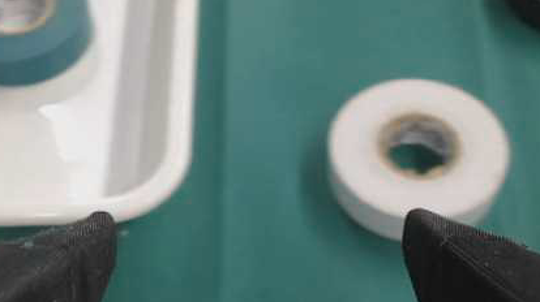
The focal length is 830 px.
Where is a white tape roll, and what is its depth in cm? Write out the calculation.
Position in the image: (427, 119)
Endpoints: (330, 173), (507, 137)
Size in pixels = sqrt((507 - 330)^2 + (173 - 137)^2) = 181 px
Actual size: about 7.9 cm
Distance from the camera = focal length * actual size / size in pixels = 830 * 7.9 / 181 = 36.2 cm
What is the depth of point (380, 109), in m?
0.371
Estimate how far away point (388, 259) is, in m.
0.350
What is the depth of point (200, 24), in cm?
42.7
